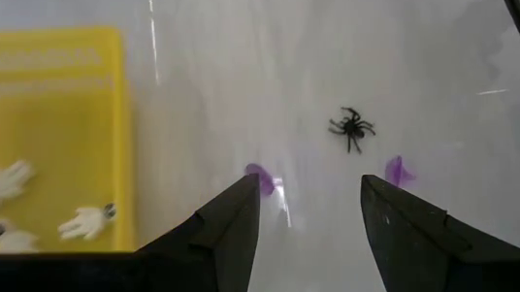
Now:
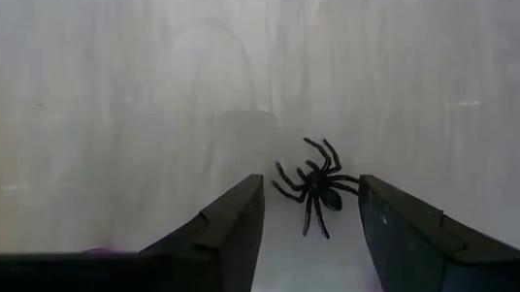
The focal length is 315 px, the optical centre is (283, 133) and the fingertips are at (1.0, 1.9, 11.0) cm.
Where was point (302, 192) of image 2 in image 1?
[344, 131]
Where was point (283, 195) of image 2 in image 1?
[334, 133]
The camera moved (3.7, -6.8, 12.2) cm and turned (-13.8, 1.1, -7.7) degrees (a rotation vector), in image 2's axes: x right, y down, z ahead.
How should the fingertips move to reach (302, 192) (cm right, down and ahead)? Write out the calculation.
In image 1: (344, 131)
Lens distortion: small
With the camera's turn undone = (344, 131) rotated by (13.8, -1.1, 7.7) degrees = (344, 62)
Parallax in y = 62 - 192 = -130 px
Pixels from centre = 62 - 133 = -71 px
Depth = (focal length × move down - pixels from centre × move ahead) / parallax = (315 × (-6.8) - (-71) × 12.2) / (-130) = (-2142 - (-866.2)) / (-130) = -1275.8 / (-130) = 9.8 cm
Right of the camera = (x - centre x) × depth / focal length = (302 - 283) × 9.8 / 315 = 0.6 cm
Down from the camera = (y - centre y) × depth / focal length = (192 - 133) × 9.8 / 315 = 1.8 cm
From the fingertips = (right, down, depth) - fingertips = (0.6, 1.8, 9.8) - (1.0, 1.9, 11.0) = (-0.4, -0.1, -1.2) cm
Between the fingers? yes
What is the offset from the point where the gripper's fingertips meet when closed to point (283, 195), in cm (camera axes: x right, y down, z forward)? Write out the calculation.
In image 1: (334, 133)
Lens distortion: small
With the camera's turn undone = (334, 133) rotated by (13.8, -1.1, 7.7) degrees = (334, 63)
Parallax in y = 63 - 195 = -132 px
Pixels from centre = 63 - 133 = -70 px
Depth = (focal length × move down - pixels from centre × move ahead) / parallax = (315 × (-6.8) - (-70) × 12.2) / (-132) = (-2142 - (-854)) / (-132) = -1288 / (-132) = 9.8 cm
Right of the camera = (x - centre x) × depth / focal length = (283 - 283) × 9.8 / 315 = 0.0 cm
Down from the camera = (y - centre y) × depth / focal length = (195 - 133) × 9.8 / 315 = 1.9 cm
From the fingertips = (right, down, depth) - fingertips = (0.0, 1.9, 9.8) - (1.0, 1.9, 11.0) = (-1.0, 0.0, -1.2) cm
Between the fingers? yes
